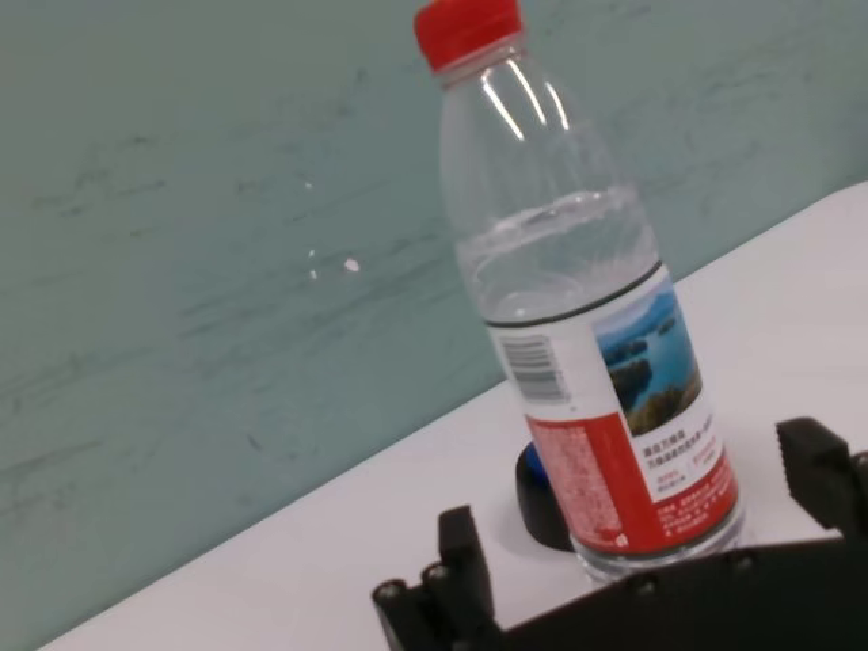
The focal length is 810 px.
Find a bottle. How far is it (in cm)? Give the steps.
Location: (567, 281)
Edge pixels: (480, 312), (655, 245)
Apparent size = √((655 - 480)² + (312 - 245)²) = 187 px
Actual size ≈ 6.0 cm
Depth = focal length · actual size / apparent size = 810 · 6.0 / 187 = 26.0 cm
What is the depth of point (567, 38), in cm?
59.4
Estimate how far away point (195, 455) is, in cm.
50.9
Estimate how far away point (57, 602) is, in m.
0.48
